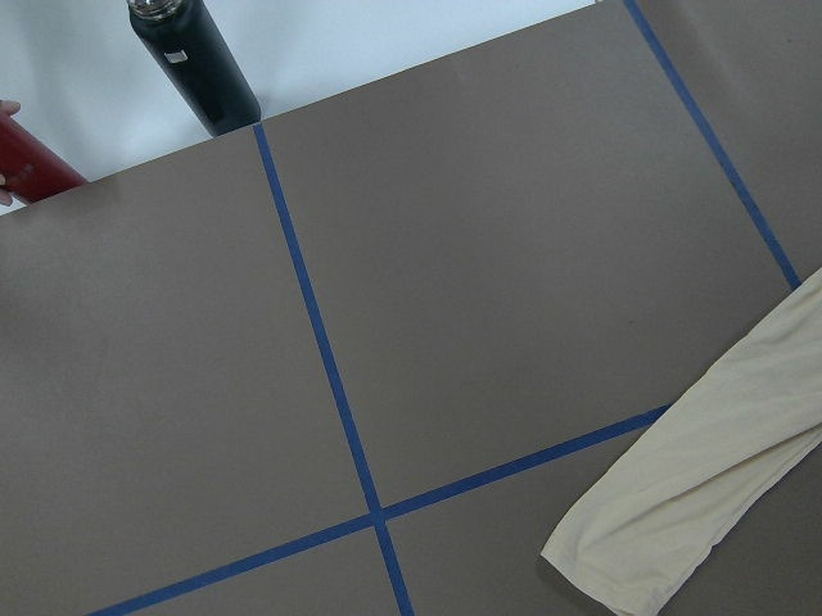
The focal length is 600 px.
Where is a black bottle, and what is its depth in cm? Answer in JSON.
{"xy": [177, 31], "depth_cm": 55.1}
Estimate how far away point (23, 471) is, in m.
0.52
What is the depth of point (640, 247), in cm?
53.1
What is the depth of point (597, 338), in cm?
51.1
